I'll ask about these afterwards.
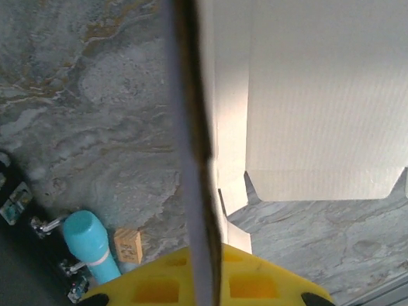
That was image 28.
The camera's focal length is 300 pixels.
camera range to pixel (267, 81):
0.221 m
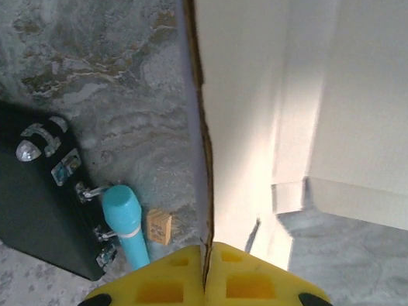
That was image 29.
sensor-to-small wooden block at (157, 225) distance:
0.397 m
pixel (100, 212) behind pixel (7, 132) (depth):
0.125 m
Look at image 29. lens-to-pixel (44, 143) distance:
0.306 m
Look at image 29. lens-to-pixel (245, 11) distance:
0.164 m
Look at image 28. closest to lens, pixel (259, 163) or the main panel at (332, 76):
the main panel at (332, 76)
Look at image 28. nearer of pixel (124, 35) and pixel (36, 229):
pixel (124, 35)
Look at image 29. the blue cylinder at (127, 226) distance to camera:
0.377 m
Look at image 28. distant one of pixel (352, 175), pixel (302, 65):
pixel (352, 175)
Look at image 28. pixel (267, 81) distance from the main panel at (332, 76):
0.045 m
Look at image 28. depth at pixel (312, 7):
0.184 m
